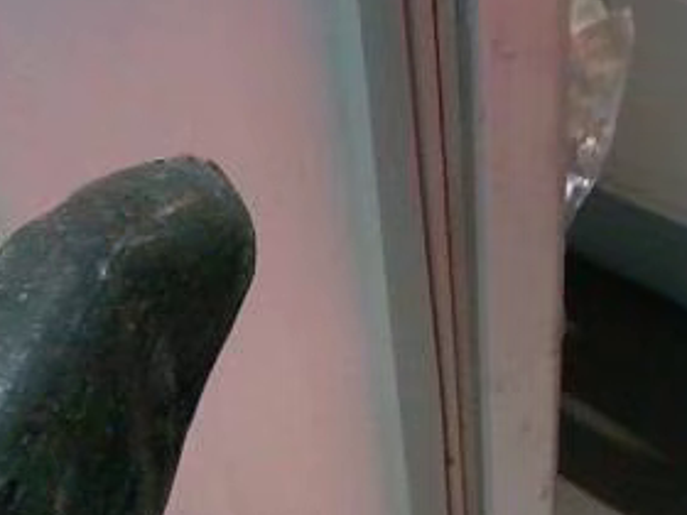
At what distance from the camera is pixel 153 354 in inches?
3.15

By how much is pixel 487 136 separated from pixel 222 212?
11.4cm

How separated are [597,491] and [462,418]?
337 mm

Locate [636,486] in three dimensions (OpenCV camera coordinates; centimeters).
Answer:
(16.6, 13.1, 55.4)

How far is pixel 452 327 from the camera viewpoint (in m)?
0.24

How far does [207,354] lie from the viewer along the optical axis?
92 mm

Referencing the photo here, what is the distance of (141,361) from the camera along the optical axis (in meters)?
0.08

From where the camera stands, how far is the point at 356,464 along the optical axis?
11.30 inches

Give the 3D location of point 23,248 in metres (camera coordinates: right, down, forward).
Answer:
(-0.024, -0.001, 0.078)

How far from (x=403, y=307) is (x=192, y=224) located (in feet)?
0.49

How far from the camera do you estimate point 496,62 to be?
0.625ft

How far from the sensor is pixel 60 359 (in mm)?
68

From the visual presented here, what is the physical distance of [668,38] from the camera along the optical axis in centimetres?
29.2

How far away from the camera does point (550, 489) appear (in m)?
0.30

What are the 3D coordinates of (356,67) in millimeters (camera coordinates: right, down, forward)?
(3, -38, 196)
